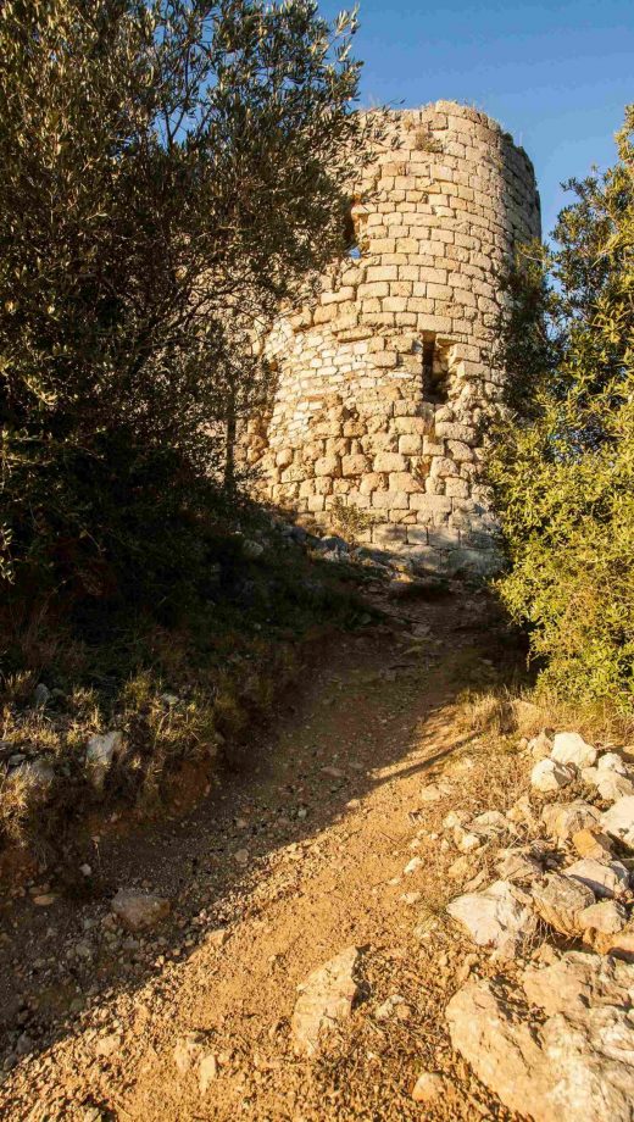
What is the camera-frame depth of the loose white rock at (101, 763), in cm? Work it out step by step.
Edges: (120, 731), (92, 784)
Physical size parallel to the image plane: about 33.3 cm
Apparent size = sqrt((120 - 92)^2 + (784 - 731)^2) = 60 px
Focal length: about 690 px
Distance from the camera = focal length * physical size / apparent size = 690 * 33.3 / 60 = 382.9 cm
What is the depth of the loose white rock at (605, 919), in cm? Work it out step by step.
Edges: (577, 917), (626, 917)
Physical size parallel to the image plane: about 19.6 cm
Apparent size = 626 - 577 = 49 px
Distance from the camera = focal length * physical size / apparent size = 690 * 19.6 / 49 = 276.0 cm
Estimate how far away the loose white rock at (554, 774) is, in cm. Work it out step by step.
Edges: (529, 777), (573, 777)
Physical size parallel to the image plane: about 24.4 cm
Apparent size = 573 - 529 = 44 px
Distance from the camera = focal length * physical size / apparent size = 690 * 24.4 / 44 = 382.6 cm
